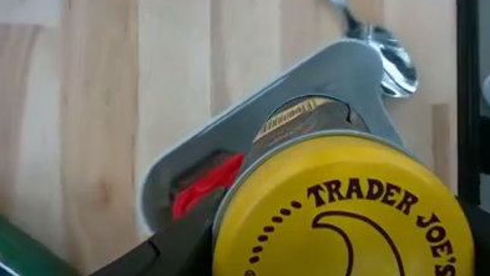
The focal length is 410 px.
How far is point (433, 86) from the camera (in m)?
0.304
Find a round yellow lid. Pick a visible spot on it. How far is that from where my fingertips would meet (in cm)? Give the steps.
Where the fingertips would meet: at (324, 204), depth ≈ 11.0 cm
Round yellow lid: at (345, 249), depth ≈ 7.1 cm
Ahead = object depth − fingertip depth = 7.1 − 11.0 = -3.9 cm
Right of the fingertips ≈ 0.0 cm
Down from the fingertips ≈ 0.1 cm
Straight-line distance = √(ahead² + right² + down²) = √((-3.9)² + 0.0² + 0.1²) = 3.9 cm
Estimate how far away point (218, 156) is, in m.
0.184
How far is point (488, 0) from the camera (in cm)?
101.7
